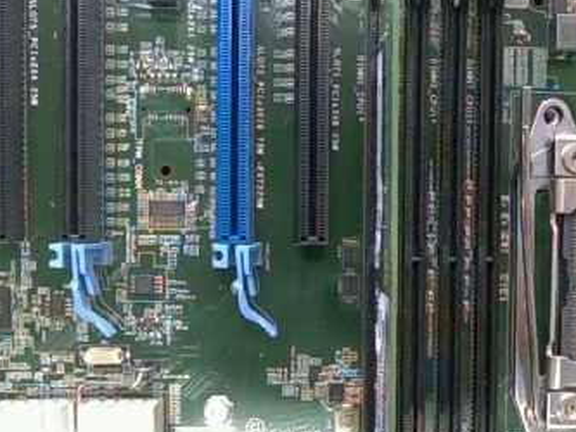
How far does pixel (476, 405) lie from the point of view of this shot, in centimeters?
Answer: 18 cm
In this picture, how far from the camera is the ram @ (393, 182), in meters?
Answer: 0.18 m
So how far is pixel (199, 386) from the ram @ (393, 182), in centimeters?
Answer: 8 cm
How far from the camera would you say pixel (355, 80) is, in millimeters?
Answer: 189 mm
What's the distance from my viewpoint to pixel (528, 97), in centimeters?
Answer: 19 cm
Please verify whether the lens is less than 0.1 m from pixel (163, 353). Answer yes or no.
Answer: no
